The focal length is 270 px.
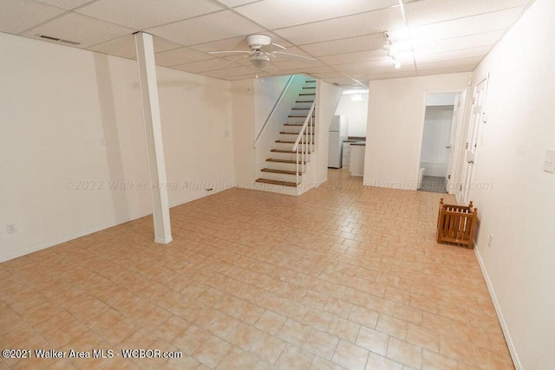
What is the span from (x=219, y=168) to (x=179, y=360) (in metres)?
4.42

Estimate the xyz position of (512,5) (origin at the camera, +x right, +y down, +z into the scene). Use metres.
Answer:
(1.89, -1.44, 2.13)

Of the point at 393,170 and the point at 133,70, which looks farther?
the point at 393,170

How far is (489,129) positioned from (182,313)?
12.3 feet

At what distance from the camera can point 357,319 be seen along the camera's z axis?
6.66 ft

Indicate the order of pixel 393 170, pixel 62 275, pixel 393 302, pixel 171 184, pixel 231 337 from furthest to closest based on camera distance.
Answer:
pixel 393 170 → pixel 171 184 → pixel 62 275 → pixel 393 302 → pixel 231 337

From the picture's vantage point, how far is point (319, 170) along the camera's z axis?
6.29 m

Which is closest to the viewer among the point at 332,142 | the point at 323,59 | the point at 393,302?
the point at 393,302

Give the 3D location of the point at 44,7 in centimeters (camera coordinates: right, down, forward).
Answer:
(-188, -144, 214)

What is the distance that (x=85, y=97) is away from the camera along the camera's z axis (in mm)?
3412

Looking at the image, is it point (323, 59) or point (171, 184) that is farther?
point (171, 184)

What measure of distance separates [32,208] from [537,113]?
4.81m

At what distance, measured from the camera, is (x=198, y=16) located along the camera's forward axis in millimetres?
2330

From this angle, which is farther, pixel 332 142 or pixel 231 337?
pixel 332 142

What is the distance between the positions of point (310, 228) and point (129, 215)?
2.79m

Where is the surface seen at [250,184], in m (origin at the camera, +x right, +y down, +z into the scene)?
(-0.63, -0.02, 6.08)

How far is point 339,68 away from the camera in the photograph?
4410mm

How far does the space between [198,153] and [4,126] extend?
273 centimetres

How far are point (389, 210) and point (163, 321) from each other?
3.76 meters

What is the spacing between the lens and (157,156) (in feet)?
10.2

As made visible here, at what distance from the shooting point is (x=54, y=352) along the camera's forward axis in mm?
1760

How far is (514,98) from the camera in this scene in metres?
2.30

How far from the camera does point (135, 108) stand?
156 inches
